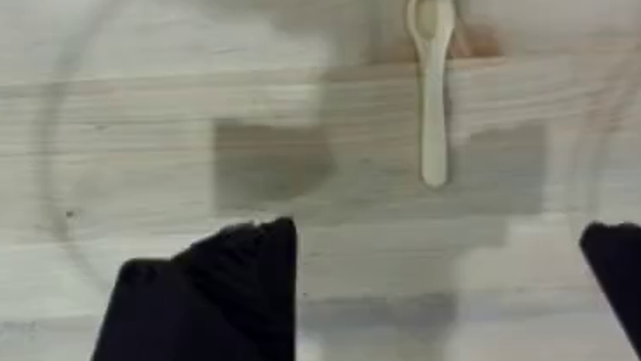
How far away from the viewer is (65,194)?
1.181 ft

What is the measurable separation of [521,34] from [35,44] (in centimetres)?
26.8

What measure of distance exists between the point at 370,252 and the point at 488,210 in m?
0.073

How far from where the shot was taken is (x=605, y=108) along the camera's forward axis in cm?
36.7

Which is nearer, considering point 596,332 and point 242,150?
point 242,150

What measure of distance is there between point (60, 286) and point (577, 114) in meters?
0.317

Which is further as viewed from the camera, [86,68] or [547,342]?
[547,342]

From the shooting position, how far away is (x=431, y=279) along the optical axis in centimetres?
38.1

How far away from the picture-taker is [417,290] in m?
0.382

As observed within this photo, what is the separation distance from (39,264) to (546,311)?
30.5 centimetres

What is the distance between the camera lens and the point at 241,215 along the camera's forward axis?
36.8cm

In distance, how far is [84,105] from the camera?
351mm

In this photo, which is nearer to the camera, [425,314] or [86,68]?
[86,68]

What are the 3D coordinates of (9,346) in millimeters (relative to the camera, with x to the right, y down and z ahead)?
(-188, 100, 376)

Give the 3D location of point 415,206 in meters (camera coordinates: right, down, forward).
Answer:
(0.055, 0.015, 0.372)

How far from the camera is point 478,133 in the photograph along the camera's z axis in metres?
0.366

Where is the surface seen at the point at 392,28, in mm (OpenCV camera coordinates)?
(40, -83, 353)

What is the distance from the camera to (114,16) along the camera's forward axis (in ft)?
1.128

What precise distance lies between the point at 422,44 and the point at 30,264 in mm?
259

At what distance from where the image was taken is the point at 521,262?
1.254ft

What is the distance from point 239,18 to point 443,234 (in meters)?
0.170
